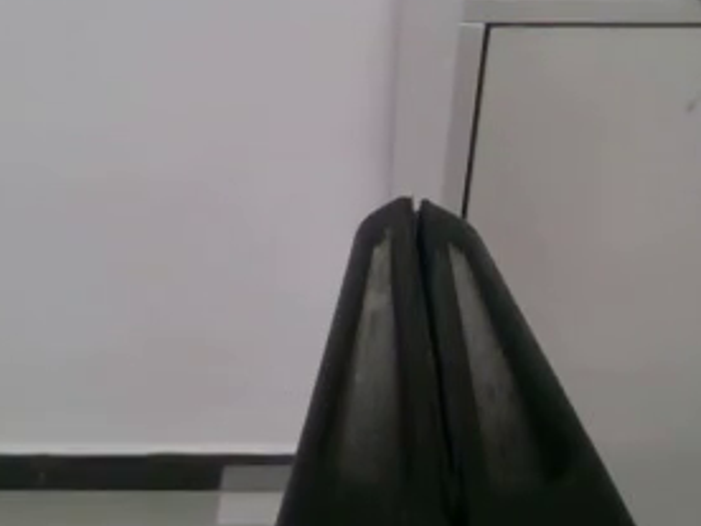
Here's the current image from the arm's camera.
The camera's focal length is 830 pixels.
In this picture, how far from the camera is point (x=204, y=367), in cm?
79.4
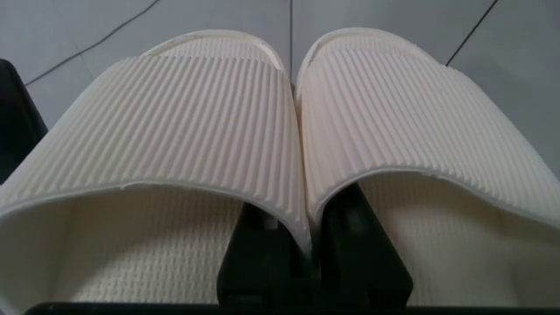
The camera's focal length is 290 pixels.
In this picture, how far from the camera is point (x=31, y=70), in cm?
93.0
